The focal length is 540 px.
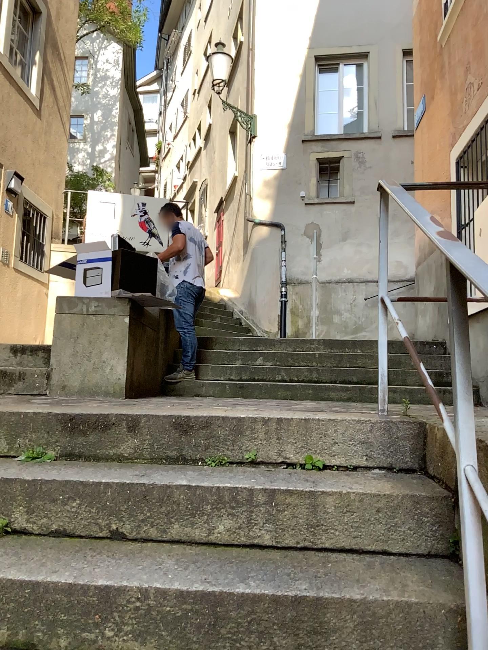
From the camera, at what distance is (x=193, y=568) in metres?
1.35

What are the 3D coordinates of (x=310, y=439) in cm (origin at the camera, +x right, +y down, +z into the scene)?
(23, 41, 189)

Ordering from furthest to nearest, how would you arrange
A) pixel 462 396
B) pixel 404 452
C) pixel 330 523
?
pixel 404 452 → pixel 330 523 → pixel 462 396

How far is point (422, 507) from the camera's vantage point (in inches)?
60.0

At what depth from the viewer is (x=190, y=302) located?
192 inches

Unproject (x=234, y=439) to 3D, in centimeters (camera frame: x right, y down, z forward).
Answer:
(-4, 41, 190)

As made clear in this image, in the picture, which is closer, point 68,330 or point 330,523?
point 330,523

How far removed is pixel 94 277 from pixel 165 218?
4.23ft

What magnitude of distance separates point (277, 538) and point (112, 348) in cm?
227

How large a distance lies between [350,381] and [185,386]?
1435 mm

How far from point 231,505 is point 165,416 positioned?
0.51 metres

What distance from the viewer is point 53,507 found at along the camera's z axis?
5.28 feet

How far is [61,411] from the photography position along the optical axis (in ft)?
6.44

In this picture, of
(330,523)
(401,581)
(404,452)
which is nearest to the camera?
(401,581)

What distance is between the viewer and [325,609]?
124cm

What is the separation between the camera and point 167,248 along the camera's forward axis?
486 cm

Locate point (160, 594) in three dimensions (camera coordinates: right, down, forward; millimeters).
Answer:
(-198, 634, 1267)

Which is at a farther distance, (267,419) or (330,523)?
(267,419)

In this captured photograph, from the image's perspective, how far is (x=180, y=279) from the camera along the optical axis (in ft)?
15.9

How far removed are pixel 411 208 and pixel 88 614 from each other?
1303 mm

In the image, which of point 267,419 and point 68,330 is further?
point 68,330

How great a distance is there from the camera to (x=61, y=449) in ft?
6.25

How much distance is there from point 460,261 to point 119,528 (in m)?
1.19
